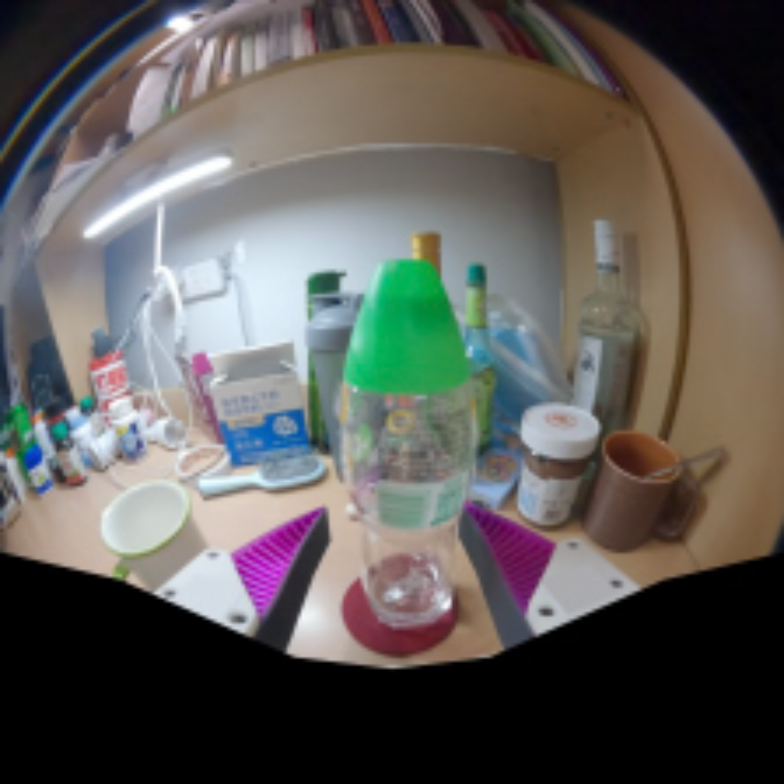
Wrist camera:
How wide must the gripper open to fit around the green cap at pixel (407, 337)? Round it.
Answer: 4 cm
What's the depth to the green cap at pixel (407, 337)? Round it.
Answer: 11 cm
